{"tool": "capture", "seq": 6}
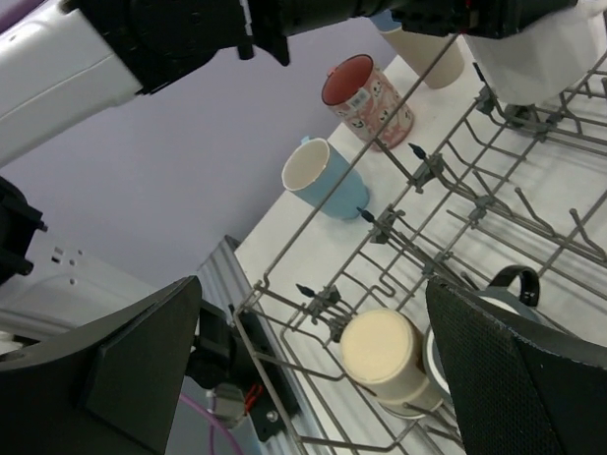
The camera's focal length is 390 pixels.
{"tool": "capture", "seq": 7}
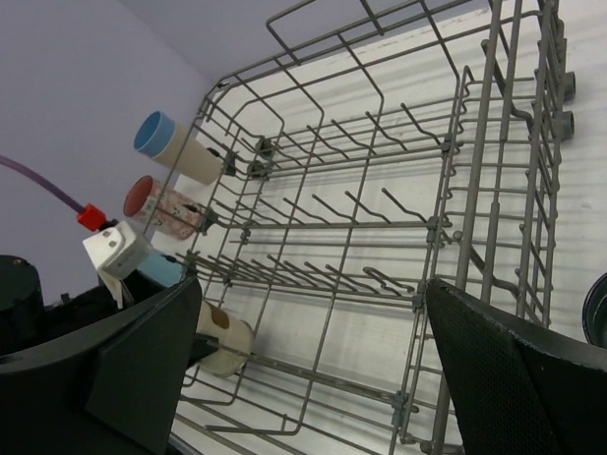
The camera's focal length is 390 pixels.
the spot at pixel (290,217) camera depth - 0.562 m.
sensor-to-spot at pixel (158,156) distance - 0.723 m.
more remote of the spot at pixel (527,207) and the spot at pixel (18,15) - The spot at pixel (18,15).
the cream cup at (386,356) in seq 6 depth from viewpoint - 0.293 m.
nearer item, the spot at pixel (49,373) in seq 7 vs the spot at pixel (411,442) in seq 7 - The spot at pixel (49,373) in seq 7.
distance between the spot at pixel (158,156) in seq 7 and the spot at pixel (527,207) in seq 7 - 0.645 m.
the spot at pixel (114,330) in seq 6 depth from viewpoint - 0.091 m.
